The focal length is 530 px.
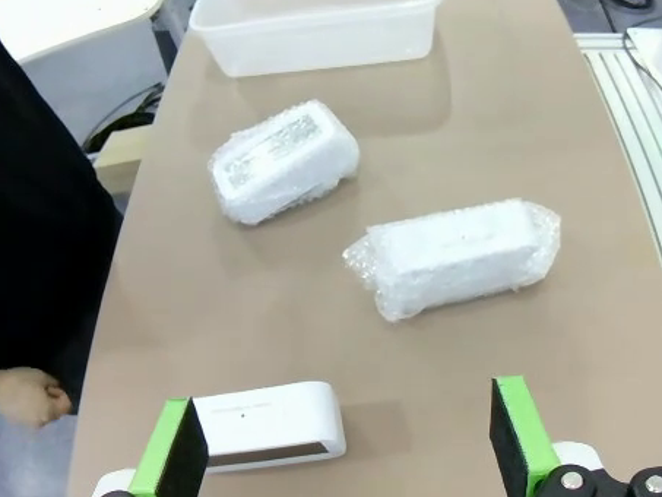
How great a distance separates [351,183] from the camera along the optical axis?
581 millimetres

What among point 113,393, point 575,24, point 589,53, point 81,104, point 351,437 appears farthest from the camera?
point 81,104

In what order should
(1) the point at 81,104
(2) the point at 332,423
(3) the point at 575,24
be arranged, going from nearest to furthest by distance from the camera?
(2) the point at 332,423
(3) the point at 575,24
(1) the point at 81,104

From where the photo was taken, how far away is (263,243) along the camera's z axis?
1.837ft

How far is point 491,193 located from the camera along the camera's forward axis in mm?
543

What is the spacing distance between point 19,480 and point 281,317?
1.469m

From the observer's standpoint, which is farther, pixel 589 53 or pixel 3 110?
pixel 589 53

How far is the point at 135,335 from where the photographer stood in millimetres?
527

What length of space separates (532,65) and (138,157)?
135.4 centimetres

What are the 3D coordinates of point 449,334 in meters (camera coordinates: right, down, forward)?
(0.108, 0.078, 0.472)

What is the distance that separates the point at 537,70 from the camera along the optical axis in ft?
2.069

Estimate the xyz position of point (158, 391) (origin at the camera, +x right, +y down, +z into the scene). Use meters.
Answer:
(-0.169, 0.139, 0.489)

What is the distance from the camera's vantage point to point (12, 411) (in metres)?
0.578

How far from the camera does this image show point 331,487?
417mm

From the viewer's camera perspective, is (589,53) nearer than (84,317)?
No

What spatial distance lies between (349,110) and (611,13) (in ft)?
6.741

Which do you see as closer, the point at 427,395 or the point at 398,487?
the point at 398,487

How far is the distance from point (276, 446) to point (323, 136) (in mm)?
304

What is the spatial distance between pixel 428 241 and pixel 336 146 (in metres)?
0.157

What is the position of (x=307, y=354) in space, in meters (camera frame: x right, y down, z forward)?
(-0.022, 0.098, 0.485)

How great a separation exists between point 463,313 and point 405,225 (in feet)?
0.344

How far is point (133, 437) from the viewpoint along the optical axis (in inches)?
18.39

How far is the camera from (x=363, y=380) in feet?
1.519
